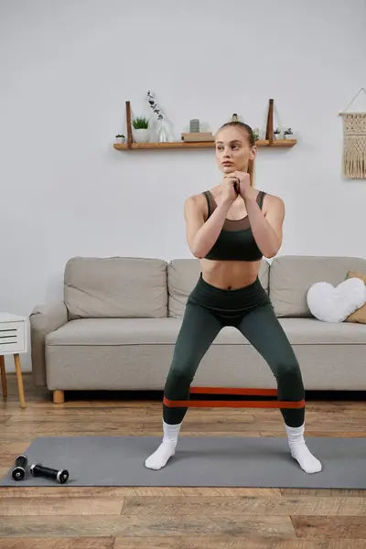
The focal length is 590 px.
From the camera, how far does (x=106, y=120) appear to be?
4.25m

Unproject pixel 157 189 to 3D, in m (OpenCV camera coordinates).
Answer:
(-0.18, -0.62, 4.28)

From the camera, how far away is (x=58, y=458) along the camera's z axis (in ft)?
8.32

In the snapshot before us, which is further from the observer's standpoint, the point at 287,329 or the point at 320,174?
the point at 320,174

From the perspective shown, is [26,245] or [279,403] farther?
[26,245]

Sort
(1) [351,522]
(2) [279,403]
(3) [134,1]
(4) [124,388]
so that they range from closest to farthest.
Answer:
(1) [351,522], (2) [279,403], (4) [124,388], (3) [134,1]

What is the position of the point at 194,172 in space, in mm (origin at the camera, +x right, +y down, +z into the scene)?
(83, -740, 4262)

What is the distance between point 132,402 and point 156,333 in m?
0.45

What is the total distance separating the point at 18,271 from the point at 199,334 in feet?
7.54

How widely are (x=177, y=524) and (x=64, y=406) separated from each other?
162 centimetres

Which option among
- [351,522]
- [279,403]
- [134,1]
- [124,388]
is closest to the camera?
[351,522]

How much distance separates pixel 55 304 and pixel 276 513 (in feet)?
7.48

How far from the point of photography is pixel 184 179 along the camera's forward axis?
4270 mm

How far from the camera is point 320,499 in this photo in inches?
84.0

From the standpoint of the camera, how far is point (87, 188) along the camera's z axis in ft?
14.0

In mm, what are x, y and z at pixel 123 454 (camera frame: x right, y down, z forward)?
(-259, 789, 2578)

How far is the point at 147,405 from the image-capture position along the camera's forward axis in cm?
343

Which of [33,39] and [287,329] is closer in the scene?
[287,329]

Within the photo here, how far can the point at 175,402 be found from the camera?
2.40 m

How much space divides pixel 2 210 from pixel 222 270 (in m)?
2.42

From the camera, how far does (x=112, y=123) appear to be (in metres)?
4.25

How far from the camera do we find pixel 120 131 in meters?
4.24

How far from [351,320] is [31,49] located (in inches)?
115
